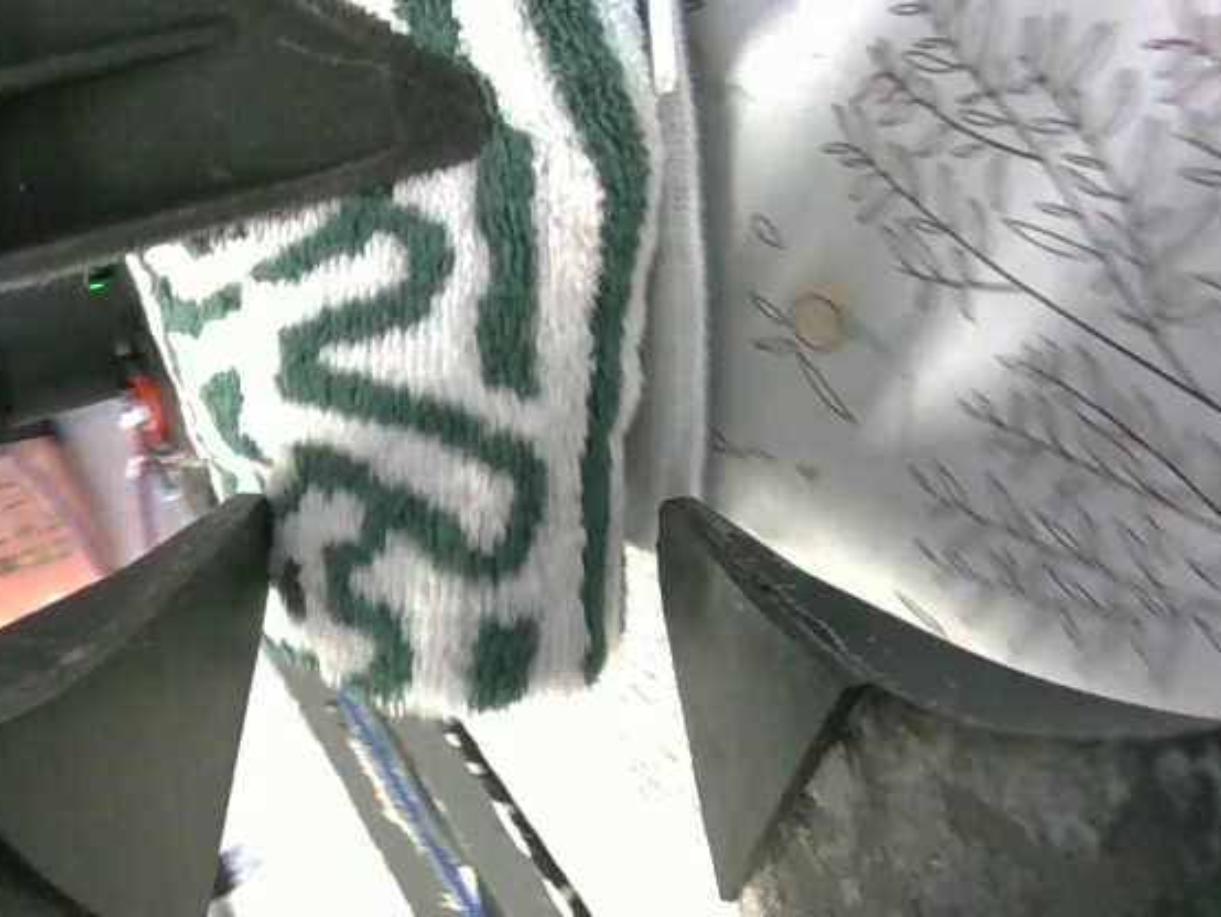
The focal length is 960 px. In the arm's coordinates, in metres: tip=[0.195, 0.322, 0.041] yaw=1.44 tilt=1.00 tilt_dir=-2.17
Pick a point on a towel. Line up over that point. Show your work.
Towel: pixel (400, 331)
Spot straight below the gripper: (463, 510)
Gap right in the image ≈ -0.001 m
Gap up in the image ≈ 0.033 m
Image right, in the arm's axes = (cos(yaw), sin(yaw)) = (cos(1.44), sin(1.44)) = (0.130, 0.991)
Image up, in the arm's axes = (-sin(yaw), cos(yaw)) = (-0.991, 0.130)
Move = gap right · image right + gap up · image up = -0.001 · (0.130, 0.991) + 0.033 · (-0.991, 0.130) = (-0.033, 0.003) m
New position = tip + move = (0.195, 0.322) + (-0.033, 0.003) = (0.162, 0.325) m
Length of the move = √((-0.033)² + 0.003²) = 0.033 m
Lined up before moving (within 0.02 m)? 0.033 ≥ 0.02, so no
